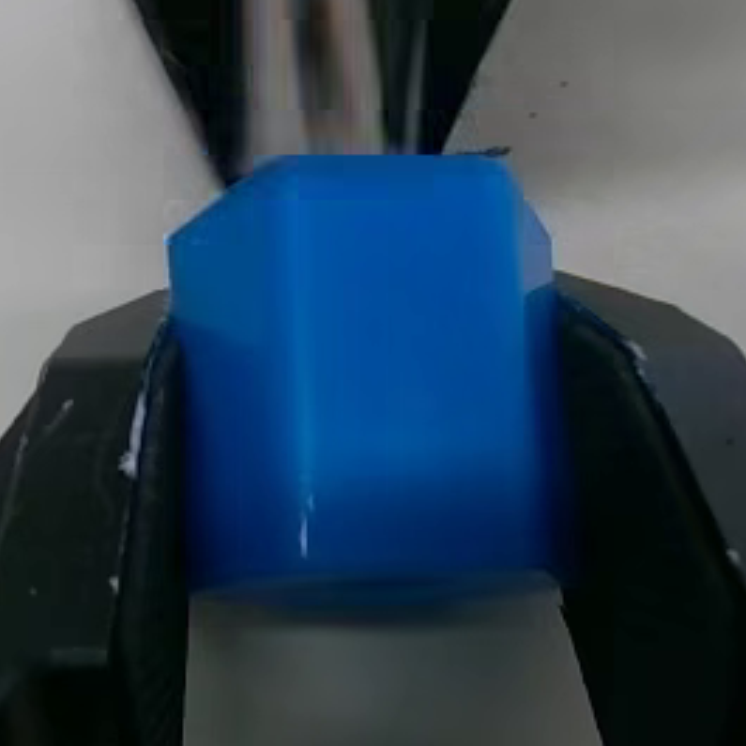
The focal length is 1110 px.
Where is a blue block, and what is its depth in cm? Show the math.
Pixel: (361, 299)
Opposite edges: (188, 388), (550, 366)
Size in pixels = √((550 - 188)² + (388 - 366)²) = 363 px
Real size ≈ 2.6 cm
Depth = focal length × real size / size in pixels = 1110 × 2.6 / 363 = 8.0 cm
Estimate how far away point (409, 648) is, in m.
0.09
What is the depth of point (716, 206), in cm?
10.9
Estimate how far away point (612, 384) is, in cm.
7.4
